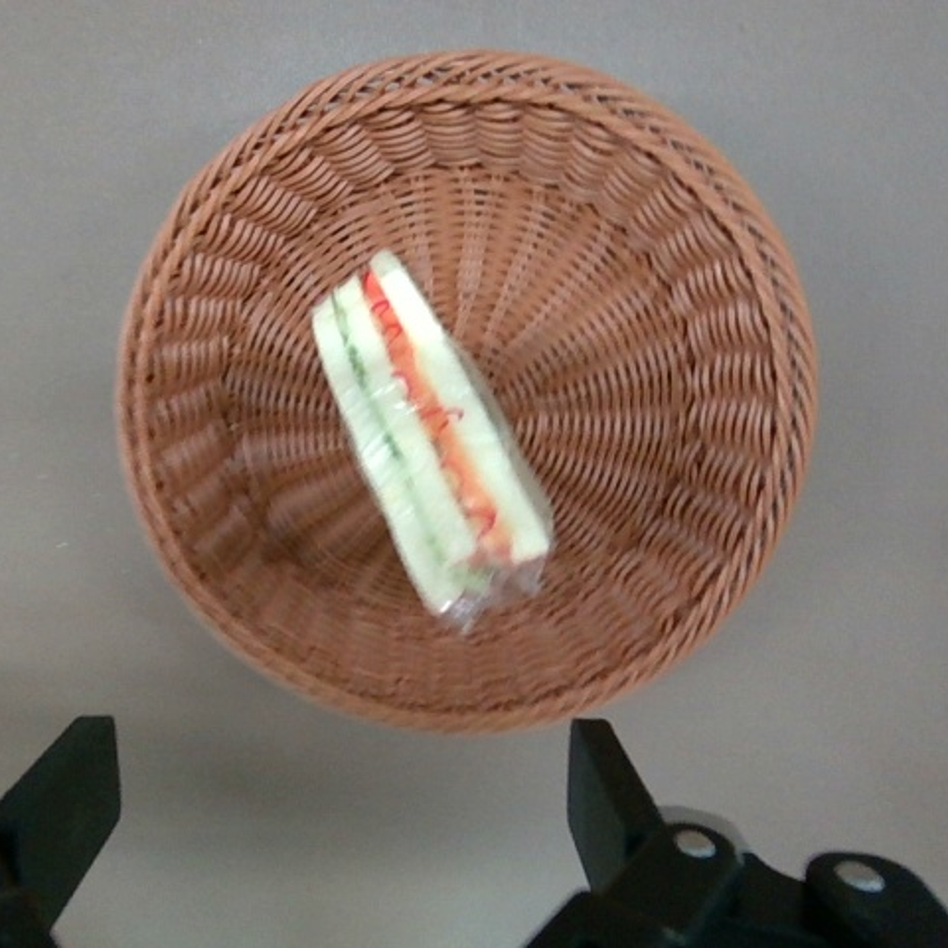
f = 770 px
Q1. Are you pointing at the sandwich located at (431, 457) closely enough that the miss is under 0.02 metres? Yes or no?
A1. No

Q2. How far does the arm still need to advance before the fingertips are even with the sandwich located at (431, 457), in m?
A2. 0.124 metres

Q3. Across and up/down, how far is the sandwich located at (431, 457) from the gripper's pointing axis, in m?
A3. Right by 0.022 metres; up by 0.042 metres

